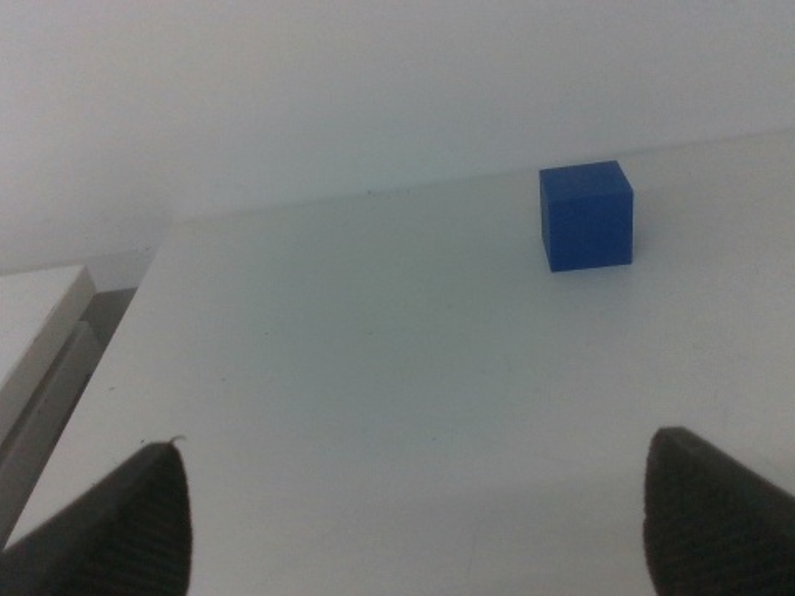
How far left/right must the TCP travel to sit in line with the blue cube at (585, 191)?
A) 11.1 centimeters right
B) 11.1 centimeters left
A)
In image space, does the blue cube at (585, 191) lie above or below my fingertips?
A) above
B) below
A)
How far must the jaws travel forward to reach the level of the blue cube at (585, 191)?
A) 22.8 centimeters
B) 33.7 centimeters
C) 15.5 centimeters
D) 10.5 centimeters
B)
